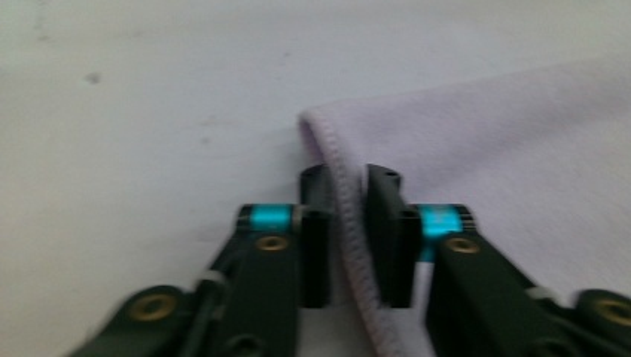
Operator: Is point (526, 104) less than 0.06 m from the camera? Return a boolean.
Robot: false
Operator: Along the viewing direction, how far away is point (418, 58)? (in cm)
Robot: around 17 cm
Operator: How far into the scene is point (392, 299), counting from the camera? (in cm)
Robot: around 8 cm
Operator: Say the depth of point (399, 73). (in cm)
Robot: around 16 cm
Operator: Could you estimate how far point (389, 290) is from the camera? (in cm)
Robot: around 8 cm
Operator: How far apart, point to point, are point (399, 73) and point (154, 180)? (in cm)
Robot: around 12 cm
